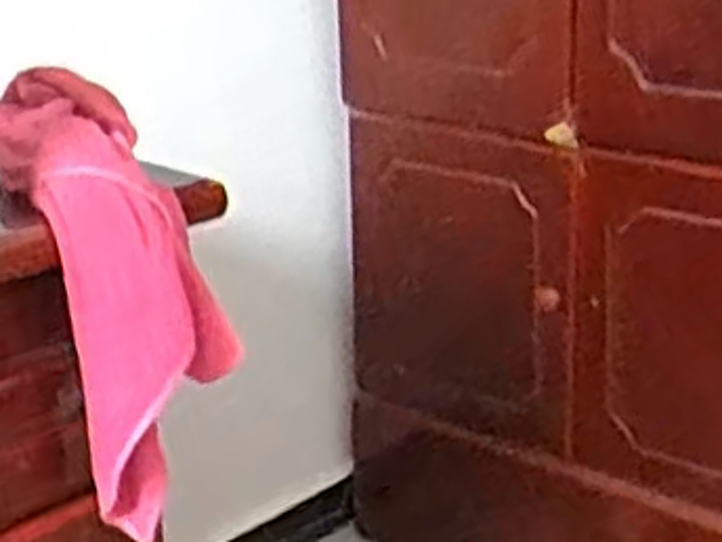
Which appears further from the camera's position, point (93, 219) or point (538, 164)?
point (538, 164)

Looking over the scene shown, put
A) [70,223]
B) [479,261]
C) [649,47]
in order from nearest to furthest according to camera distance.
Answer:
1. [70,223]
2. [649,47]
3. [479,261]

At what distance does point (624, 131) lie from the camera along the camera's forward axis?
4.714 feet

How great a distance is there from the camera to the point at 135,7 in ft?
5.596

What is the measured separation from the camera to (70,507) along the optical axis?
2.659 feet

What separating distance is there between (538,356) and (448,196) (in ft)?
0.761

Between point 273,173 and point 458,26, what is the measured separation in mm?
388

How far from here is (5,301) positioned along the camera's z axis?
2.424 feet

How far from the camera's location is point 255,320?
186.0cm

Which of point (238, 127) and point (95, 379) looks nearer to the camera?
point (95, 379)

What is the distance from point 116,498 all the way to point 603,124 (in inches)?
34.47

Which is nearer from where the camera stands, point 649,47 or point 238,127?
point 649,47

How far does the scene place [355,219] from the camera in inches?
68.84

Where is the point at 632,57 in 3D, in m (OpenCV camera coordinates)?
(0.307, -0.240, 1.392)

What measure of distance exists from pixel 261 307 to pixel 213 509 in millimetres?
344

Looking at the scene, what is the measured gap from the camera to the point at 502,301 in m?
1.601

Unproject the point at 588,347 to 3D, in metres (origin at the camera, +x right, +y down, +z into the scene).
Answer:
(0.277, 0.092, 1.539)

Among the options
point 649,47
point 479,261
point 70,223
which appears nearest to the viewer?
point 70,223

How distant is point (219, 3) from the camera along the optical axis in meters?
1.692

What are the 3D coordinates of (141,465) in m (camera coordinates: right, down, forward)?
(-0.131, 0.115, 0.759)

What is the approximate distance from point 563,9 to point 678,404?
1.591 feet

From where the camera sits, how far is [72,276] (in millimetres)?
705

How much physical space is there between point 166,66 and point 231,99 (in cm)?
10.3
